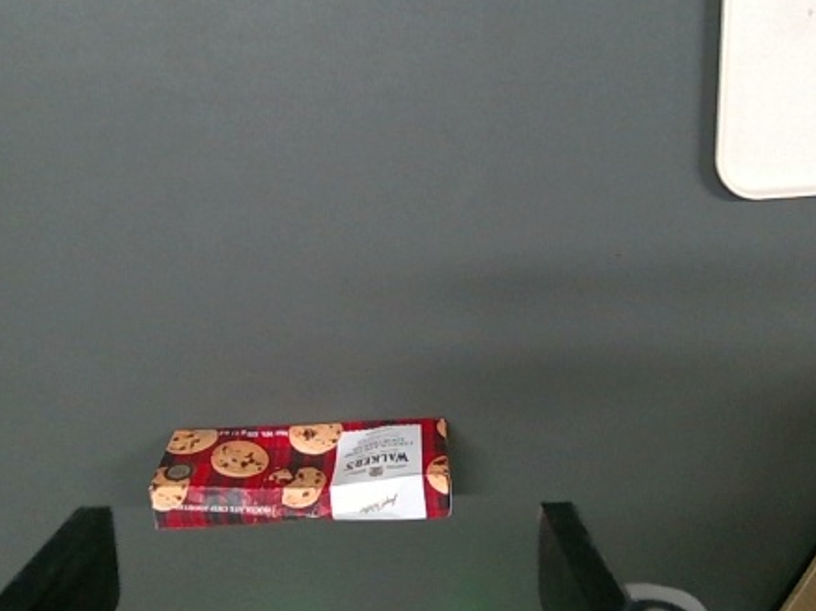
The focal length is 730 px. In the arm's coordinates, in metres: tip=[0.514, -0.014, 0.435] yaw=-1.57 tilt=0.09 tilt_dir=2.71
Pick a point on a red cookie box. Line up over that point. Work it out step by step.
Red cookie box: at (305, 469)
Where the gripper would land: (377, 206)
Offset right in the picture ≈ -0.060 m
Offset up in the picture ≈ -0.207 m
Picture right, in the arm's axes = (cos(yaw), sin(yaw)) = (cos(-1.57), sin(-1.57)) = (0.001, -1.000)
Picture up, in the arm's axes = (-sin(yaw), cos(yaw)) = (1.000, 0.001)
Move = offset right × picture right + offset up × picture up = -0.060 × (0.001, -1.000) + (-0.207) × (1.000, 0.001) = (-0.207, 0.060) m
Goal = tip + move = (0.514, -0.014) + (-0.207, 0.060) = (0.307, 0.046) m
Distance to move = √((-0.207)² + 0.060²) = 0.216 m
Lined up before the move (within 0.02 m)? 0.216 ≥ 0.02, so no
